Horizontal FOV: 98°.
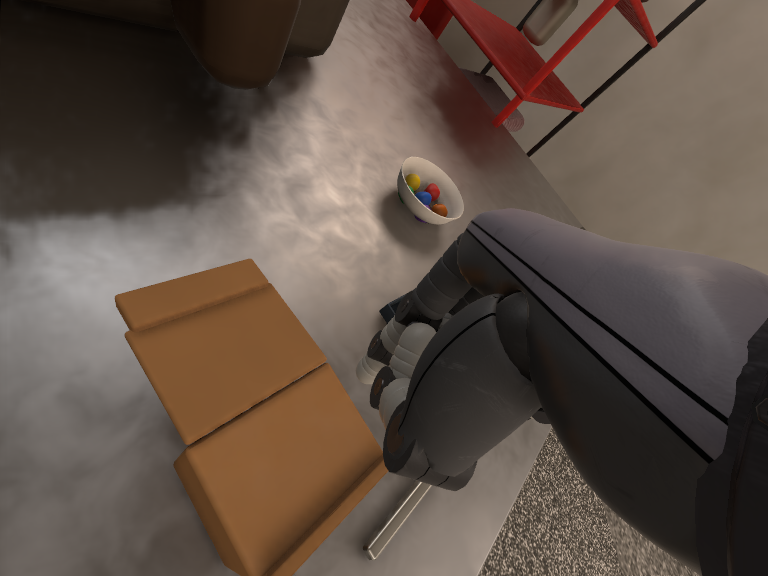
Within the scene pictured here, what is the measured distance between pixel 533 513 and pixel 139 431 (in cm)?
178.1

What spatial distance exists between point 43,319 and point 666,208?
2.837 m

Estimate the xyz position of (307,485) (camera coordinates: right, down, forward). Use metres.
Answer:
(-0.059, 0.152, 0.257)

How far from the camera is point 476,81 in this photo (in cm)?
156.5

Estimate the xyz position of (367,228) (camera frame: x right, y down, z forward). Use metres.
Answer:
(-0.029, -0.105, 0.591)

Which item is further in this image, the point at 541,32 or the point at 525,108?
the point at 525,108

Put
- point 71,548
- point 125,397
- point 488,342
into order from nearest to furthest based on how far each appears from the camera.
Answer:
point 488,342, point 71,548, point 125,397

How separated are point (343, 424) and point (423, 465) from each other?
0.223 m

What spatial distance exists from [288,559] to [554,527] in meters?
1.850

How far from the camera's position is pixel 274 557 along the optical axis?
22.6 centimetres

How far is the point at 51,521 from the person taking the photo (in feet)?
0.806

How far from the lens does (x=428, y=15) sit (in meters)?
2.323

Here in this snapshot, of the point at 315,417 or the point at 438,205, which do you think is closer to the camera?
the point at 315,417

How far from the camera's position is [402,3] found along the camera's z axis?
137.5 centimetres

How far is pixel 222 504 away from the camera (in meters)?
0.224

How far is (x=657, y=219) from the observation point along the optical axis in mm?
2172

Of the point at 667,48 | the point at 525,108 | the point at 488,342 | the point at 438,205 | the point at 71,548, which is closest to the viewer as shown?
the point at 488,342

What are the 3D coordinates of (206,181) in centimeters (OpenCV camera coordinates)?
(-24.3, -14.6, 45.7)

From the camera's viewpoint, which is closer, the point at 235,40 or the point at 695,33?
the point at 235,40

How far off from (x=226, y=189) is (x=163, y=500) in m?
0.370

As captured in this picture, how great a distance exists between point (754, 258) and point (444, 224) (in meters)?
2.357

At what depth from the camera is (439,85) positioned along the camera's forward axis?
3.757 ft

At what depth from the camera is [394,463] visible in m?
0.093
